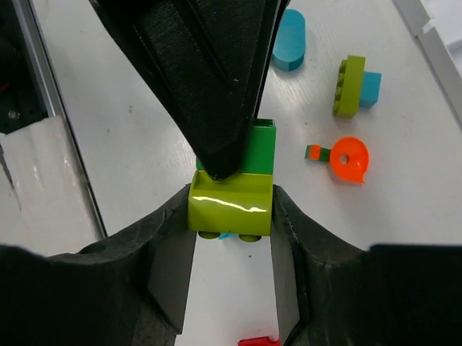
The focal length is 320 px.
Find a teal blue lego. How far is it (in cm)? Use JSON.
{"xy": [289, 51], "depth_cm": 35.3}
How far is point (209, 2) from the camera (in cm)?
10.4
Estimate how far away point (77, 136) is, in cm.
41.5
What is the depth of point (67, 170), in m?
0.41
